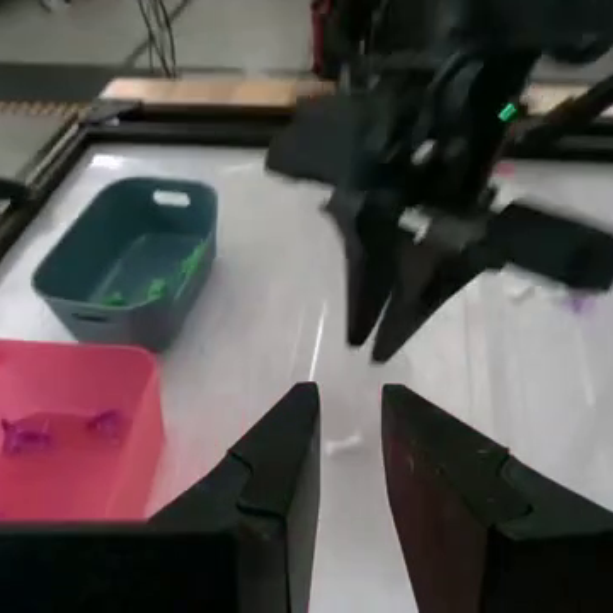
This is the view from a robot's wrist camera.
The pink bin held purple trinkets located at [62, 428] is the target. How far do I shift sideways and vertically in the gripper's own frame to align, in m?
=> 0.171 m to the left, then 0.143 m down
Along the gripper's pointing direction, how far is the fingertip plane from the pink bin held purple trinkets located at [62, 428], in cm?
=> Approximately 22.1 cm
